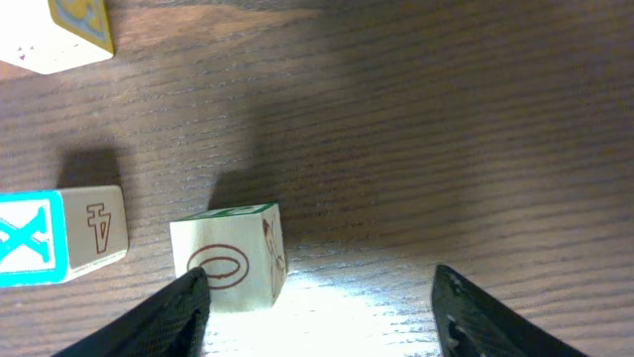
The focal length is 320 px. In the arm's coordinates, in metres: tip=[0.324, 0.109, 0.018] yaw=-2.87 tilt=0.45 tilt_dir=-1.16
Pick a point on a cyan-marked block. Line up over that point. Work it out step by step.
Cyan-marked block: pixel (62, 224)
Spot straight below the gripper: (319, 268)
Gap right in the picture ≈ -0.080 m
Gap up in the picture ≈ 0.019 m
Picture right, in the arm's axes = (cos(yaw), sin(yaw)) = (cos(-2.87), sin(-2.87)) = (-0.963, -0.268)
Picture up, in the arm's axes = (-sin(yaw), cos(yaw)) = (0.268, -0.963)
Move = gap right × picture right + gap up × picture up = -0.080 × (-0.963, -0.268) + 0.019 × (0.268, -0.963) = (0.082, 0.003) m
Goal = tip + move = (0.324, 0.109) + (0.082, 0.003) = (0.406, 0.112) m
Distance to move = √(0.082² + 0.003²) = 0.082 m
Lined up before the move (within 0.02 m)? 0.082 ≥ 0.02, so no
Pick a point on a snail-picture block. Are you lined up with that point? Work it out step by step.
Snail-picture block: pixel (225, 239)
Spot straight below the gripper: (319, 268)
Gap right in the picture ≈ -0.027 m
Gap up in the picture ≈ 0.016 m
Picture right, in the arm's axes = (cos(yaw), sin(yaw)) = (cos(-2.87), sin(-2.87)) = (-0.963, -0.268)
Picture up, in the arm's axes = (-sin(yaw), cos(yaw)) = (0.268, -0.963)
Move = gap right × picture right + gap up × picture up = -0.027 × (-0.963, -0.268) + 0.016 × (0.268, -0.963) = (0.030, -0.008) m
Goal = tip + move = (0.324, 0.109) + (0.030, -0.008) = (0.354, 0.101) m
Distance to move = √(0.030² + (-0.008)²) = 0.031 m
Lined up (within 0.02 m)? 0.031 ≥ 0.02, so no
